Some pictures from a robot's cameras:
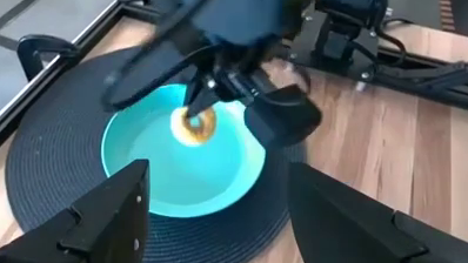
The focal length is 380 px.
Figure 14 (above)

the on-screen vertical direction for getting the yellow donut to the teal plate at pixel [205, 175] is down
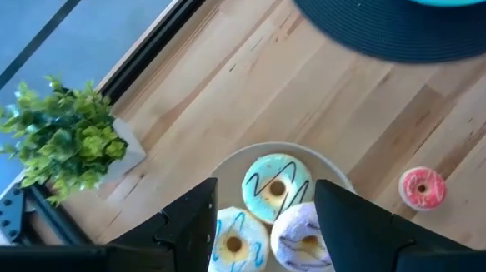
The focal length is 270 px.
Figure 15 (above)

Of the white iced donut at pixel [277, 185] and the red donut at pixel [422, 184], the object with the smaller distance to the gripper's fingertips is the white iced donut.
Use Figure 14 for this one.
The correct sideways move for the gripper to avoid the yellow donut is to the right.
